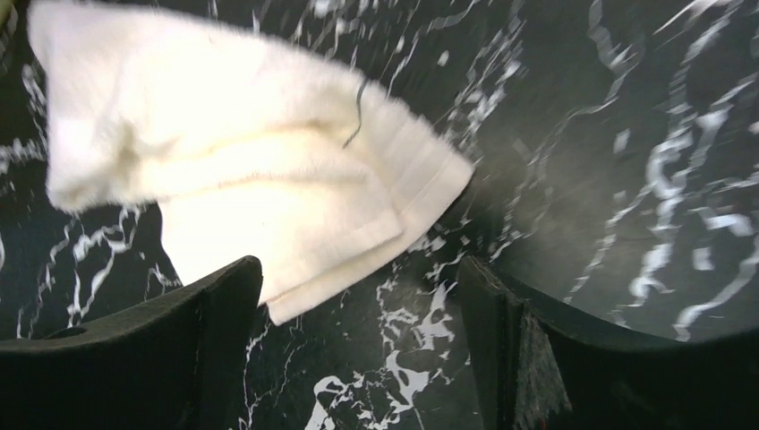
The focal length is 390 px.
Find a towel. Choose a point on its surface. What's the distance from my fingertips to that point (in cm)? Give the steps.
Where the fingertips would meet: pixel (358, 263), depth ≈ 14.9 cm
Towel: pixel (242, 170), depth ≈ 21.5 cm
Ahead = object depth − fingertip depth = 21.5 − 14.9 = 6.6 cm
Right of the fingertips ≈ -6.8 cm
Down from the fingertips ≈ -4.4 cm
Total distance = √(ahead² + right² + down²) = √(6.6² + (-6.8)² + (-4.4)²) = 10.4 cm
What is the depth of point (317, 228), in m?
0.22
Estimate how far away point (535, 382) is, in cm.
7.8
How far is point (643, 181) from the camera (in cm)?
19.3
